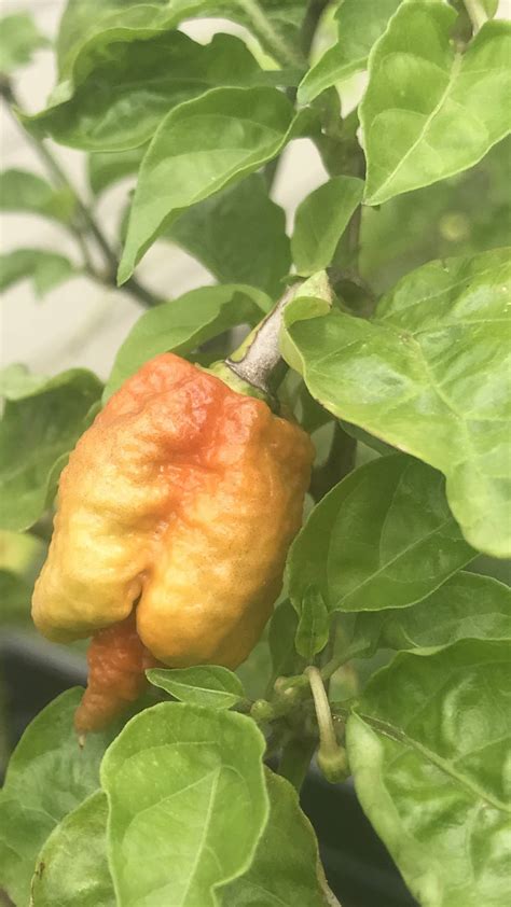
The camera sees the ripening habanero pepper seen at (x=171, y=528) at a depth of 9.3 inches.
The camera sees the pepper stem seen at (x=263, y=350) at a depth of 9.9 inches.
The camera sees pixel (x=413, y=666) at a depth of 9.2 inches.
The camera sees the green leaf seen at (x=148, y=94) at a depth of 10.7 inches.
